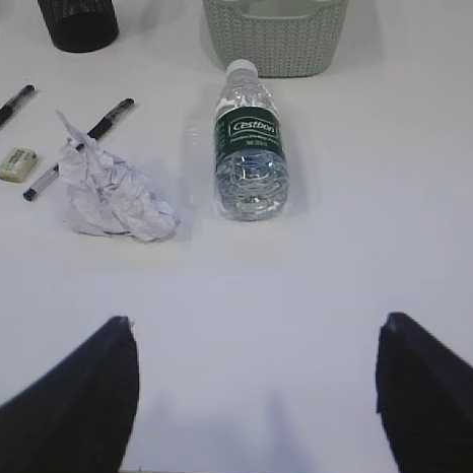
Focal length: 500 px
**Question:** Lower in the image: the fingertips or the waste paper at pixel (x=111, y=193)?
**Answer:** The fingertips

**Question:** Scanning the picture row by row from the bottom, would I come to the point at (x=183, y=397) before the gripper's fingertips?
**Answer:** Yes

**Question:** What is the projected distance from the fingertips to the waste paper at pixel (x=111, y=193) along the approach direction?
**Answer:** 10.5 inches

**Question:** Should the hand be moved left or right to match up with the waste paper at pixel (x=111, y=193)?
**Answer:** Left

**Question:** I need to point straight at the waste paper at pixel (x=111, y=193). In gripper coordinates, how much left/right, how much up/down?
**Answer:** Left 4.2 inches; down 2.6 inches

